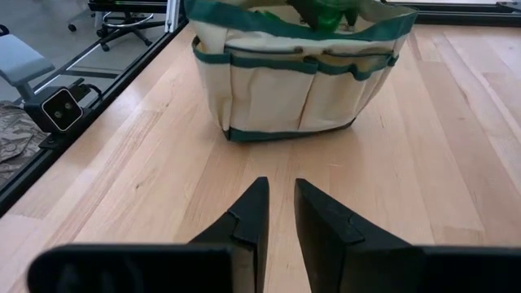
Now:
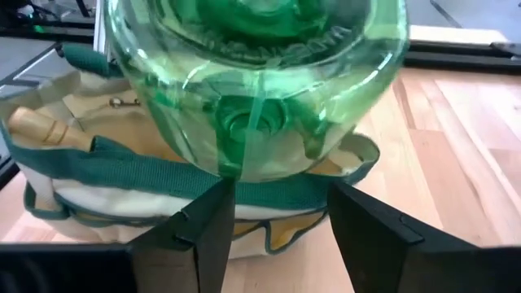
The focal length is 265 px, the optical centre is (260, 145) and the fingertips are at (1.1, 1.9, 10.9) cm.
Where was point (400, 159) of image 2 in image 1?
[408, 77]
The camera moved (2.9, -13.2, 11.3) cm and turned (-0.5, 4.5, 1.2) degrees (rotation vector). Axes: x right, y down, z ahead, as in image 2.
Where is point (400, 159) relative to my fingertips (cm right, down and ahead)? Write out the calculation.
Match in image 1: (408, 77)
Lens distortion: small
With the camera's turn undone = (408, 77) rotated by (0.5, -4.5, -1.2) degrees = (381, 74)
Parallax in y = 74 - 159 = -85 px
Pixels from centre = 74 - 145 = -71 px
Depth = (focal length × move down - pixels from centre × move ahead) / parallax = (265 × (-13.2) - (-71) × 11.3) / (-85) = (-3498 - (-802.3)) / (-85) = -2695.7 / (-85) = 31.7 cm
Right of the camera ≈ 17.0 cm
Down from the camera ≈ 1.7 cm
From the fingertips = (right, down, depth) - fingertips = (17.0, 1.7, 31.7) - (1.1, 1.9, 10.9) = (15.9, -0.2, 20.8) cm
Between the fingers? no
